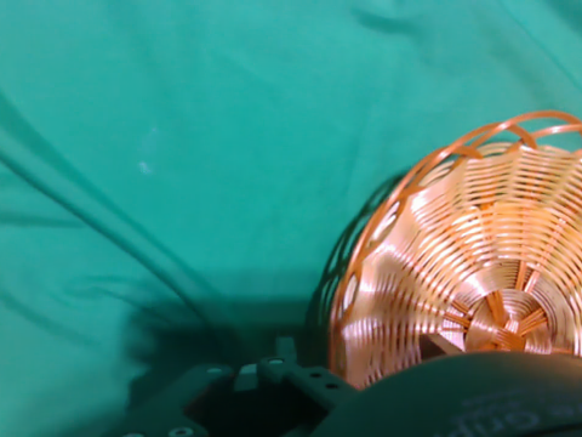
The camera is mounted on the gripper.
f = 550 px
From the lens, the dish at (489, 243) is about 0.279 metres away.
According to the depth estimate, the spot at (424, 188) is 0.252 metres from the camera.
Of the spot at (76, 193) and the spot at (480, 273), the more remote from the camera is the spot at (480, 273).
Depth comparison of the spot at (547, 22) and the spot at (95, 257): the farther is the spot at (547, 22).
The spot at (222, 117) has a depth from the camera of 0.260 metres.
